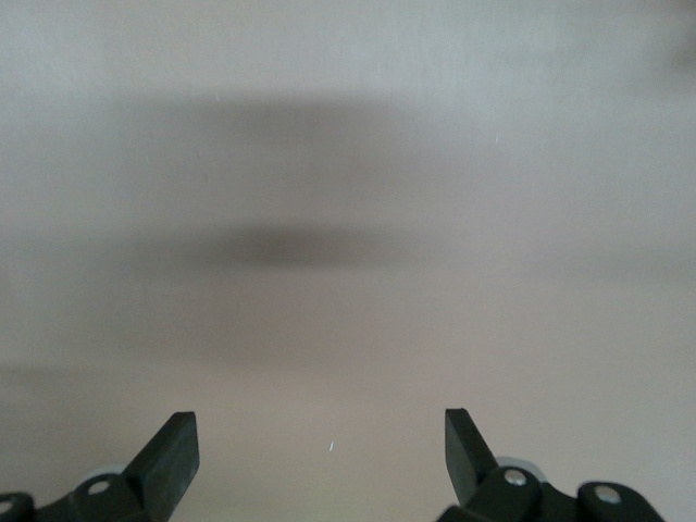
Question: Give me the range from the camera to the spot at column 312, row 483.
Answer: ~18.6in.

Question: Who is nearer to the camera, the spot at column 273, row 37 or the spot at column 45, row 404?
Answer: The spot at column 273, row 37.

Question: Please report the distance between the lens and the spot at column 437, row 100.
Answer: ~12.5in.

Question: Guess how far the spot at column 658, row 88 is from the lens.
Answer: ~12.1in.

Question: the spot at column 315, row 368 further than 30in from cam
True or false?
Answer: False.

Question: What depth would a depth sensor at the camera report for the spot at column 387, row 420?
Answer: ~17.1in.

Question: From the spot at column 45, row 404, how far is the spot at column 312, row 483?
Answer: ~12.0in.

